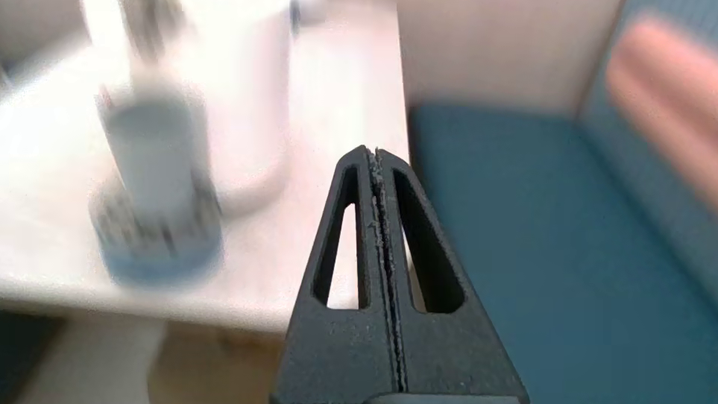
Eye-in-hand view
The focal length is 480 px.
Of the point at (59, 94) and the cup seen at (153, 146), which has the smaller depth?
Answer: cup seen at (153, 146)
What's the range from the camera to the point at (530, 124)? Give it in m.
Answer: 1.28
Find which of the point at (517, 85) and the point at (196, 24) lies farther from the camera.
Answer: point at (517, 85)
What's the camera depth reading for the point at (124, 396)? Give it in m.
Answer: 1.03
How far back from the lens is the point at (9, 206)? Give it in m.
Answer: 0.47
